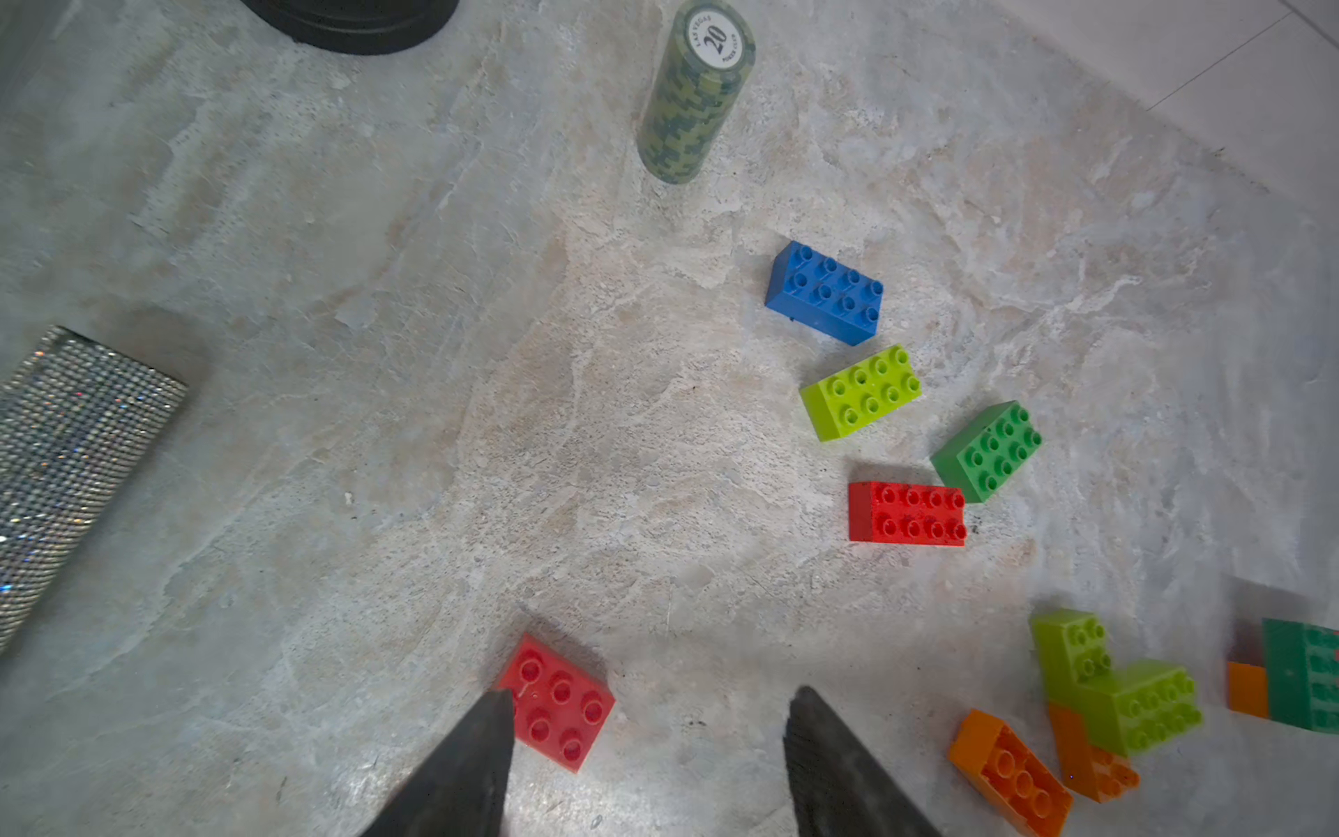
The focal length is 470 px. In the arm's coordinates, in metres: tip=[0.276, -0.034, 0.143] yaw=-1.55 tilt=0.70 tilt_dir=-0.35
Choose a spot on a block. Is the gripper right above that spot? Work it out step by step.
Block: at (899, 513)
Spot straight below the gripper: (568, 605)
Offset right in the picture ≈ 0.176 m
Offset up in the picture ≈ 0.039 m
Picture right, in the arm's axes = (cos(yaw), sin(yaw)) = (cos(-1.55), sin(-1.55)) = (0.021, -1.000)
Picture up, in the arm's axes = (-sin(yaw), cos(yaw)) = (1.000, 0.021)
Move = offset right · picture right + offset up · picture up = 0.176 · (0.021, -1.000) + 0.039 · (1.000, 0.021) = (0.043, -0.175) m
New position = tip + move = (0.276, -0.034) + (0.043, -0.175) = (0.319, -0.209) m
Length of the move = √(0.043² + (-0.175)²) = 0.180 m
Lined up (within 0.02 m)? 0.180 ≥ 0.02, so no
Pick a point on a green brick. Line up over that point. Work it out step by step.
Green brick: at (867, 390)
Spot straight below the gripper: (568, 605)
Offset right in the picture ≈ 0.159 m
Offset up in the picture ≈ 0.103 m
Picture right, in the arm's axes = (cos(yaw), sin(yaw)) = (cos(-1.55), sin(-1.55)) = (0.021, -1.000)
Picture up, in the arm's axes = (-sin(yaw), cos(yaw)) = (1.000, 0.021)
Move = offset right · picture right + offset up · picture up = 0.159 · (0.021, -1.000) + 0.103 · (1.000, 0.021) = (0.106, -0.157) m
New position = tip + move = (0.276, -0.034) + (0.106, -0.157) = (0.382, -0.191) m
Length of the move = √(0.106² + (-0.157)²) = 0.189 m
Lined up before the move (within 0.02 m)? 0.189 ≥ 0.02, so no
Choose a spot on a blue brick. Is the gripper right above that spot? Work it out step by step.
Blue brick: at (820, 291)
Spot straight below the gripper: (568, 605)
Offset right in the picture ≈ 0.128 m
Offset up in the picture ≈ 0.150 m
Picture right, in the arm's axes = (cos(yaw), sin(yaw)) = (cos(-1.55), sin(-1.55)) = (0.021, -1.000)
Picture up, in the arm's axes = (-sin(yaw), cos(yaw)) = (1.000, 0.021)
Move = offset right · picture right + offset up · picture up = 0.128 · (0.021, -1.000) + 0.150 · (1.000, 0.021) = (0.153, -0.125) m
New position = tip + move = (0.276, -0.034) + (0.153, -0.125) = (0.429, -0.159) m
Length of the move = √(0.153² + (-0.125)²) = 0.198 m
Lined up (within 0.02 m)? 0.198 ≥ 0.02, so no
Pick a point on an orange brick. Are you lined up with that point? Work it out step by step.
Orange brick: at (1011, 777)
Spot straight below the gripper: (568, 605)
Offset right in the picture ≈ 0.233 m
Offset up in the picture ≈ -0.089 m
Picture right, in the arm's axes = (cos(yaw), sin(yaw)) = (cos(-1.55), sin(-1.55)) = (0.021, -1.000)
Picture up, in the arm's axes = (-sin(yaw), cos(yaw)) = (1.000, 0.021)
Move = offset right · picture right + offset up · picture up = 0.233 · (0.021, -1.000) + (-0.089) · (1.000, 0.021) = (-0.084, -0.235) m
New position = tip + move = (0.276, -0.034) + (-0.084, -0.235) = (0.192, -0.269) m
Length of the move = √((-0.084)² + (-0.235)²) = 0.250 m
Lined up (within 0.02 m)? 0.250 ≥ 0.02, so no
